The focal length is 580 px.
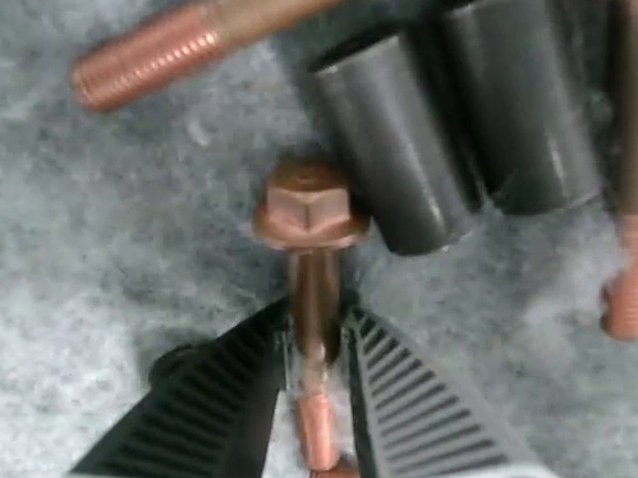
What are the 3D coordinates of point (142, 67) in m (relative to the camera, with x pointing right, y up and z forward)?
(-0.023, 0.023, 0.076)

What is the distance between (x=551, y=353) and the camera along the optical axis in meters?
0.106

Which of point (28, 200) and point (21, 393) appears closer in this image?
point (28, 200)

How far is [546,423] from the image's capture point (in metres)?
0.116

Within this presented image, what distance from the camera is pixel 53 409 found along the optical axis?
126 millimetres

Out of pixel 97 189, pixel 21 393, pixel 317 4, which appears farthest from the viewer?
pixel 21 393

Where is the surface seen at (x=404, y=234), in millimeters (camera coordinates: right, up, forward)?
(12, 1, 82)

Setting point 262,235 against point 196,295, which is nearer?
point 262,235

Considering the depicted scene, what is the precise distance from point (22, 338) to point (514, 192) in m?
0.097

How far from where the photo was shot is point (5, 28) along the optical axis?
0.083m

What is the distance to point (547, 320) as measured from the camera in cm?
10.3

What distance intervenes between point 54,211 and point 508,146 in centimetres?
7.4

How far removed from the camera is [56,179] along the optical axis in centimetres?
9.5

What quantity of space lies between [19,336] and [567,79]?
0.355 feet

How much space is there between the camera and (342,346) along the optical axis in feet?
0.352

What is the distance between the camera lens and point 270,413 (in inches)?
4.21

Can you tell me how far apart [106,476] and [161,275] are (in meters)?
0.035

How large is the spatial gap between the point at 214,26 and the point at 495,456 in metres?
0.068

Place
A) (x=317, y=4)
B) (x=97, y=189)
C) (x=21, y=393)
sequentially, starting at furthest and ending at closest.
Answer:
(x=21, y=393), (x=97, y=189), (x=317, y=4)

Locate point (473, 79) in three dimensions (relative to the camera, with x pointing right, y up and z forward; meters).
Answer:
(0.020, 0.020, 0.074)

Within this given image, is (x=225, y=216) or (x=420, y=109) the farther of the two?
(x=225, y=216)

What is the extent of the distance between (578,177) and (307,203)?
37 millimetres

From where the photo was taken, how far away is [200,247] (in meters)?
0.101
